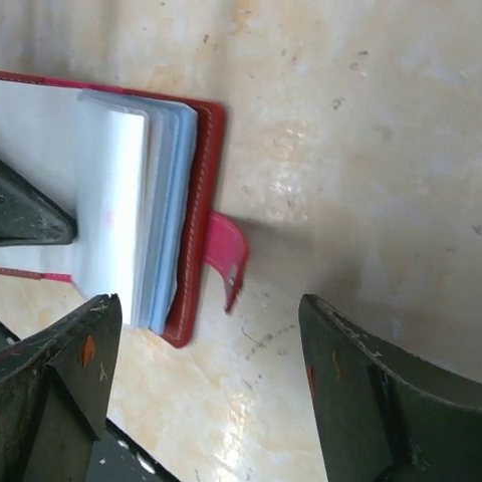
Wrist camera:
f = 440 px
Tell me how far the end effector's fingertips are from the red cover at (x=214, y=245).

3 centimetres

